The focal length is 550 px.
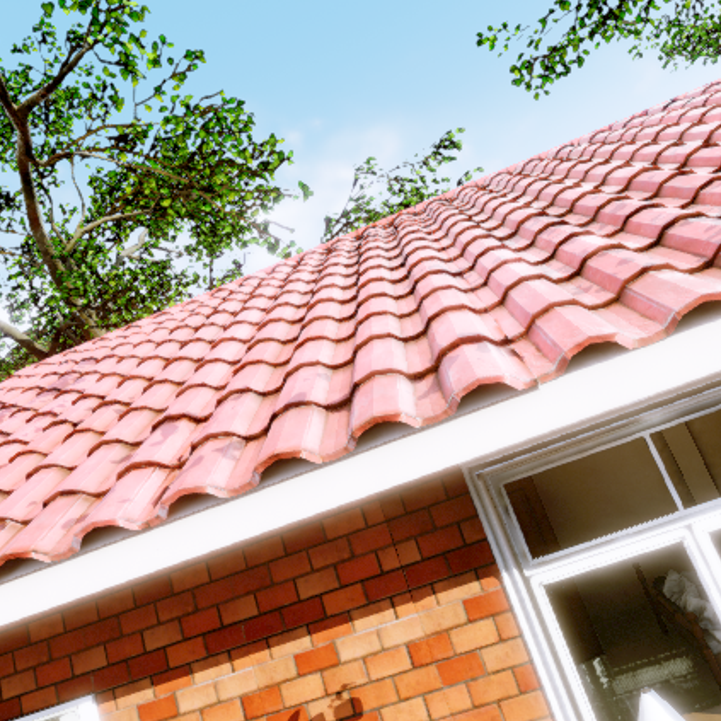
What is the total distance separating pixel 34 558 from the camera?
9.45 ft

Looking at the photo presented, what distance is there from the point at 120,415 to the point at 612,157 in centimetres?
552

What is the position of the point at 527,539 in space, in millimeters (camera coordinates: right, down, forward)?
(1978, 2083, 6694)

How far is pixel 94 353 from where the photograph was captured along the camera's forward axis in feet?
24.2

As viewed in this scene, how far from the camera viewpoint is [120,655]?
3454 millimetres

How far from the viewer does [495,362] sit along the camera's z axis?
2.60 meters

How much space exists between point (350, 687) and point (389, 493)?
1038 mm

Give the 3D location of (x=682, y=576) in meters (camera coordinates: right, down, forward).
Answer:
(3.37, 2.23, 5.94)

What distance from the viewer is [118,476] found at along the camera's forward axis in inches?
129

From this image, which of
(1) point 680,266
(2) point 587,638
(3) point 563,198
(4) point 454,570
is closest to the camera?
(1) point 680,266

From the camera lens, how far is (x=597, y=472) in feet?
24.3

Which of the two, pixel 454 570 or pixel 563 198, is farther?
pixel 563 198

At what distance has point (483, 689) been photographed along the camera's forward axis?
302 cm

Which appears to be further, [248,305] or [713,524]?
[248,305]

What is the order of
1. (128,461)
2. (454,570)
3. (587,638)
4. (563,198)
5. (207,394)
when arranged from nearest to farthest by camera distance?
(454,570)
(128,461)
(207,394)
(563,198)
(587,638)

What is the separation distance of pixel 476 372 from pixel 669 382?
825 mm

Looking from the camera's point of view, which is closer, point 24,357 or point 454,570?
point 454,570

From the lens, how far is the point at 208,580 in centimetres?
339

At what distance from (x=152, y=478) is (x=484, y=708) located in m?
2.14

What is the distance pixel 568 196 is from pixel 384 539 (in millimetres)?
3396

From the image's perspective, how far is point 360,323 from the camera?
3.99 m

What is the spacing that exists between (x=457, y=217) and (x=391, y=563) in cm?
388

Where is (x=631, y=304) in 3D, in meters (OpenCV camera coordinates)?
(1.35, -0.29, 2.70)
